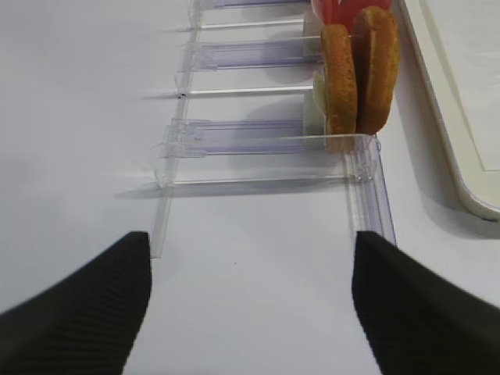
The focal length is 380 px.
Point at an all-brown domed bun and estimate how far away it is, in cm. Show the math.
Location: (376, 34)
Edge pixels: (355, 70), (398, 70)
Apparent size = 398 - 355 = 43 px
Real size ≈ 3.0 cm
Distance = focal length × real size / apparent size = 380 × 3.0 / 43 = 26.5 cm
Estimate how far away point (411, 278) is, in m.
0.09
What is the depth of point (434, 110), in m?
0.35
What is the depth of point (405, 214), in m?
0.30
